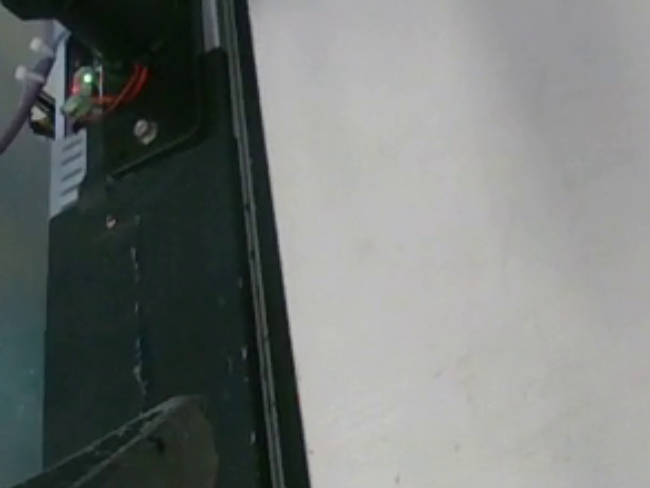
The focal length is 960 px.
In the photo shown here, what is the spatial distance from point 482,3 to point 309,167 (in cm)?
12.2

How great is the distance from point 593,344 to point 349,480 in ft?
0.395

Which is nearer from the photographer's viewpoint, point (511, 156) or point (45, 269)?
point (511, 156)

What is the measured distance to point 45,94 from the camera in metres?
0.668

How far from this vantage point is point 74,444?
507 mm

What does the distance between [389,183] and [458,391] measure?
119 mm

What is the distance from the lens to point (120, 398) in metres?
0.503

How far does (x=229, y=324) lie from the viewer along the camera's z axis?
1.598 feet

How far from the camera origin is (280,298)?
0.482m

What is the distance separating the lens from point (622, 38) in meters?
0.436

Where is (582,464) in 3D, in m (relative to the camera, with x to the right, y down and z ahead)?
(0.100, 0.086, 0.358)

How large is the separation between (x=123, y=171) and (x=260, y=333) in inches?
6.20

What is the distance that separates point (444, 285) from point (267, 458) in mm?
114

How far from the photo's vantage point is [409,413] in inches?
16.14

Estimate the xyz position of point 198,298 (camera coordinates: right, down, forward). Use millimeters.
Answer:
(-63, 29, 506)

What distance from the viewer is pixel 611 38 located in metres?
0.439

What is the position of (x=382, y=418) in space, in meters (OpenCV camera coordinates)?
(0.026, 0.076, 0.417)

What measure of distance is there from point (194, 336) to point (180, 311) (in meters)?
0.019

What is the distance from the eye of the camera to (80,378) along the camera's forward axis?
525 millimetres
